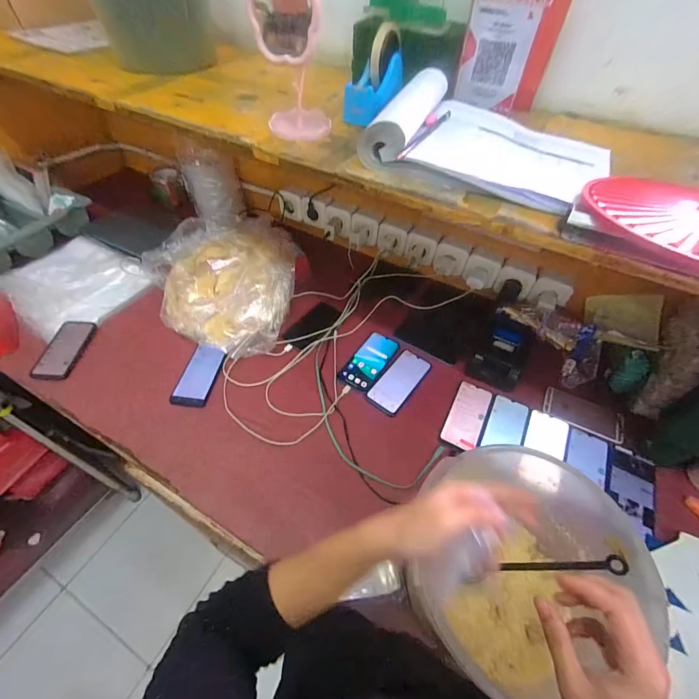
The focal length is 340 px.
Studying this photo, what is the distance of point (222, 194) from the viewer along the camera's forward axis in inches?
41.60

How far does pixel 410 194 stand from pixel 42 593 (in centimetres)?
162.1

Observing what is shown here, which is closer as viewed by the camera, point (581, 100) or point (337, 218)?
point (581, 100)

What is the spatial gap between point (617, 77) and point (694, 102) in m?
0.137

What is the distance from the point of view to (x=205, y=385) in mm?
736

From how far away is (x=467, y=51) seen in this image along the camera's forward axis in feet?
1.837

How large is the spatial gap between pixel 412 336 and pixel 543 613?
0.623m

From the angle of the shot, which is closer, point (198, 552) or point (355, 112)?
point (355, 112)

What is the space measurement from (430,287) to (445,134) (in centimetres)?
58.4

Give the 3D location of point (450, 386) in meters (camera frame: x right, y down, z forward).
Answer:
(0.224, 0.081, 0.761)

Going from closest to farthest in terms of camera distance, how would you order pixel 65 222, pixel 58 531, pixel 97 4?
1. pixel 97 4
2. pixel 65 222
3. pixel 58 531

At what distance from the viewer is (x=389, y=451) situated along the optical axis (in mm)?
671

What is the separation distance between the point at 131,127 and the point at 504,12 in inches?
49.94

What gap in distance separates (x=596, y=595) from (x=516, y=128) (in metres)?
0.611

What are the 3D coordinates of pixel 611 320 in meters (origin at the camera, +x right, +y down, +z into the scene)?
(0.600, -0.067, 0.787)

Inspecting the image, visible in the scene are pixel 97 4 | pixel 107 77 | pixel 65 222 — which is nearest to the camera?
pixel 97 4

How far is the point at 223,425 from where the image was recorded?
0.690 meters

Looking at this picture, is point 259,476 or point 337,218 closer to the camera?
point 259,476

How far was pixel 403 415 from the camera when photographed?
28.19 inches

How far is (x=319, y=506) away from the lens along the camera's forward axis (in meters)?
0.620

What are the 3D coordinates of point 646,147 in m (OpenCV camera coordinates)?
(0.492, -0.334, 0.569)

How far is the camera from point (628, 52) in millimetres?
614

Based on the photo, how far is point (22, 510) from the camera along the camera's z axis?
117.3 centimetres
